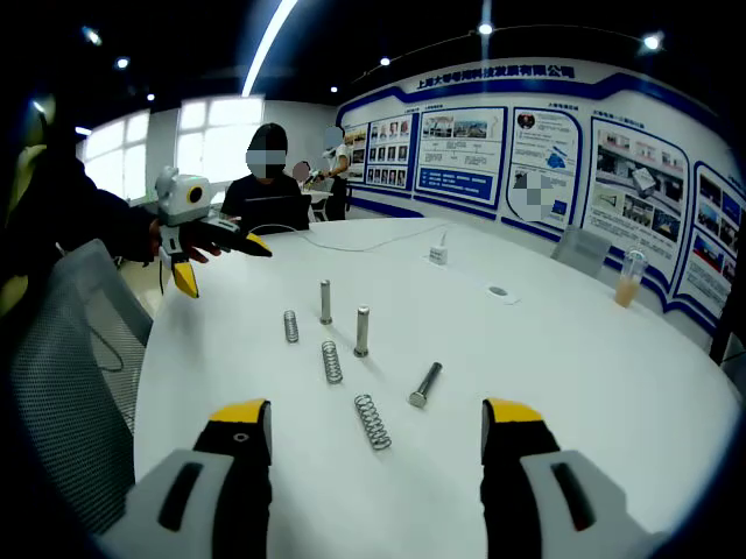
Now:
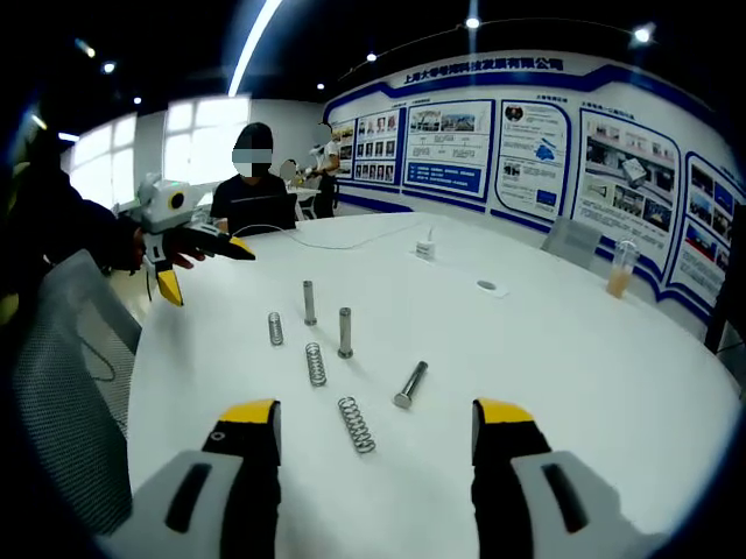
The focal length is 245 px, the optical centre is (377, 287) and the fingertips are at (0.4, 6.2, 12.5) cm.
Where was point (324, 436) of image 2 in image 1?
[339, 432]
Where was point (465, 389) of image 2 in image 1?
[477, 390]
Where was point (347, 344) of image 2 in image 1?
[364, 343]
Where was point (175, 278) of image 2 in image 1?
[191, 271]
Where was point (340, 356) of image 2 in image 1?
[356, 355]
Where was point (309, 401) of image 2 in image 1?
[324, 398]
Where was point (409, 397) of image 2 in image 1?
[424, 396]
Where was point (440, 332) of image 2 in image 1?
[452, 334]
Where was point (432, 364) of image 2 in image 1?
[445, 365]
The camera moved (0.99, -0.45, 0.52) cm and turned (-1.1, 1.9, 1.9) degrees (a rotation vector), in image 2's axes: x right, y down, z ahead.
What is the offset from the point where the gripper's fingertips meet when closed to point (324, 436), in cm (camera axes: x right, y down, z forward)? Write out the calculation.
Match in image 1: (339, 432)
Lens distortion: too large to triangulate
Estimated depth ≈ 17.1 cm
Right of the camera ≈ -4.3 cm
Down from the camera ≈ 12.2 cm
Offset = (right, down, depth) - fingertips = (-4.3, 12.2, 17.1) - (0.4, 6.2, 12.5) = (-4.7, 6.0, 4.6) cm
Would closing now pinch that exact spot? no
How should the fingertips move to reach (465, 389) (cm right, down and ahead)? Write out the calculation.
Match in image 1: (477, 390)
Lens distortion: too large to triangulate
Estimated depth ≈ 22.5 cm
Right of the camera ≈ 9.1 cm
Down from the camera ≈ 10.5 cm
Offset = (right, down, depth) - fingertips = (9.1, 10.5, 22.5) - (0.4, 6.2, 12.5) = (8.7, 4.3, 10.0) cm
Would closing now pinch that exact spot? no
